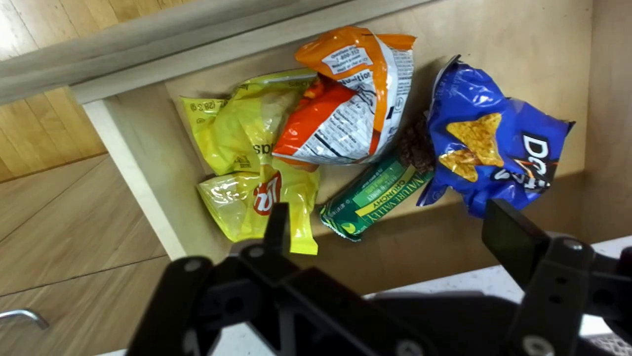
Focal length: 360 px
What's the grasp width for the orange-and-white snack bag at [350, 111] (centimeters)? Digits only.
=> 6.6
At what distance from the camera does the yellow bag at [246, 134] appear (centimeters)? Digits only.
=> 26.8
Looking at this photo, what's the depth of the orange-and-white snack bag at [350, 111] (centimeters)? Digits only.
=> 23.1
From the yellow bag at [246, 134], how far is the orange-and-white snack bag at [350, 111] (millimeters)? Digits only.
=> 83
